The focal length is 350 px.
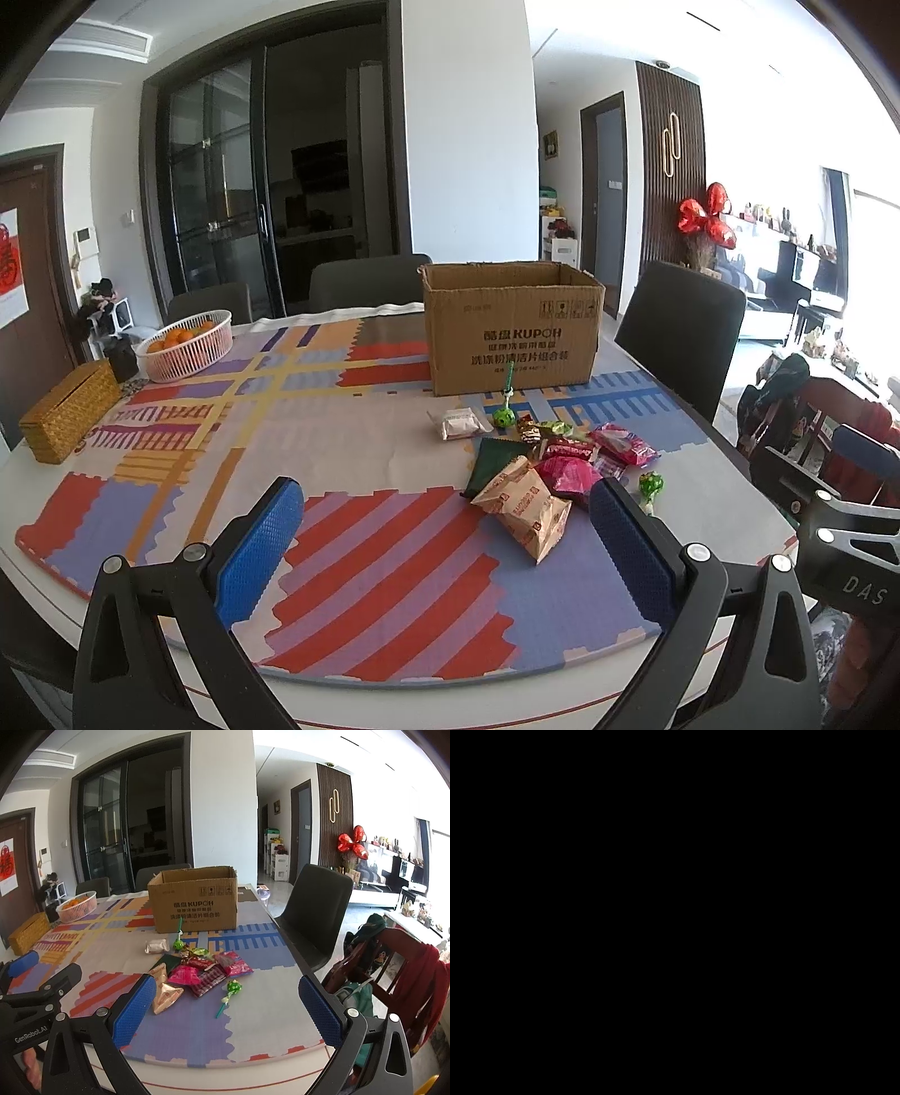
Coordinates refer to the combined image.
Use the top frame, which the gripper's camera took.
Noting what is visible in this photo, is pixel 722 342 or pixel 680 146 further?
pixel 680 146

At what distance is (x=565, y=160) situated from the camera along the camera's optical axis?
3.256 m

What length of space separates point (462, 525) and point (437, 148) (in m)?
1.521

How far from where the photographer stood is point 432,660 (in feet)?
0.579

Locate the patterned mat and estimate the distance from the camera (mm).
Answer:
(361, 573), 241 mm

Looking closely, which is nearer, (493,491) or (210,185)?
(493,491)

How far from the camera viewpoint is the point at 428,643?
0.188 metres

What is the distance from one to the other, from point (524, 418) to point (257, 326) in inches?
29.17

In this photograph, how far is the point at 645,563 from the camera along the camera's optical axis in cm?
6.5

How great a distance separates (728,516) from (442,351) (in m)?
0.386

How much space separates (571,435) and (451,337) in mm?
185

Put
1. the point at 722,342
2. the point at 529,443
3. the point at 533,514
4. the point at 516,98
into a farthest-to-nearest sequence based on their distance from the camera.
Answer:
the point at 516,98 > the point at 722,342 > the point at 529,443 > the point at 533,514

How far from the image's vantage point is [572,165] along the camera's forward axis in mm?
3090

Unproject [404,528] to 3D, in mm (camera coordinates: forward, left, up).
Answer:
(283, 36, -128)

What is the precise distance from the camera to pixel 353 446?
38.4 centimetres

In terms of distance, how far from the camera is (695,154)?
175.7 centimetres

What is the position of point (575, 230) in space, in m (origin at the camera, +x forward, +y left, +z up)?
(3.402, -1.448, 1.687)

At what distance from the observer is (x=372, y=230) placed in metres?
1.632
